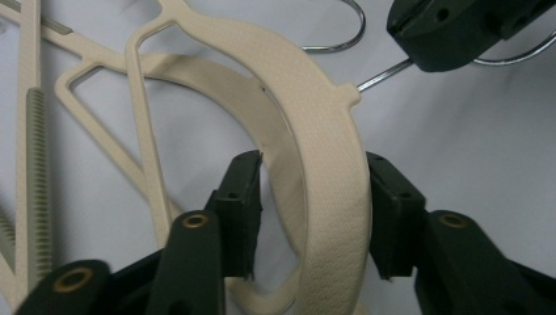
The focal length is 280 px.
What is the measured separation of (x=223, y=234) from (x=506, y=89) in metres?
0.147

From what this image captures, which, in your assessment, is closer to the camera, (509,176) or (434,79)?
(509,176)

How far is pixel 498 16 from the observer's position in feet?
0.249

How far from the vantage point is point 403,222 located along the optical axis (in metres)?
0.069

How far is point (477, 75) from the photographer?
0.138 metres

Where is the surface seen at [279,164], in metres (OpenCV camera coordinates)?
(0.001, 0.003, 0.108)

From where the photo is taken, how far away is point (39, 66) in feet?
0.497

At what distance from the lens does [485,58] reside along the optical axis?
0.143 metres

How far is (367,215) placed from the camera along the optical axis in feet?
0.238

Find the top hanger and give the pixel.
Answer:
[321,125]

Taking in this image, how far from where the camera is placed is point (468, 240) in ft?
0.197

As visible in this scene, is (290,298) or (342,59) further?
(342,59)

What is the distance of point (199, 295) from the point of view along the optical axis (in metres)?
0.048

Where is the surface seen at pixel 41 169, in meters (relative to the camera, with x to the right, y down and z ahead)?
(-0.104, 0.006, 0.125)

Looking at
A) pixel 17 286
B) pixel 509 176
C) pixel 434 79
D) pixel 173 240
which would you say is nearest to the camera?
pixel 173 240

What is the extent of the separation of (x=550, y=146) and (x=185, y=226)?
5.97 inches

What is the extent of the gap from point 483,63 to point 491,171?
0.191 ft

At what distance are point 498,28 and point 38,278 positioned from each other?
6.50 inches
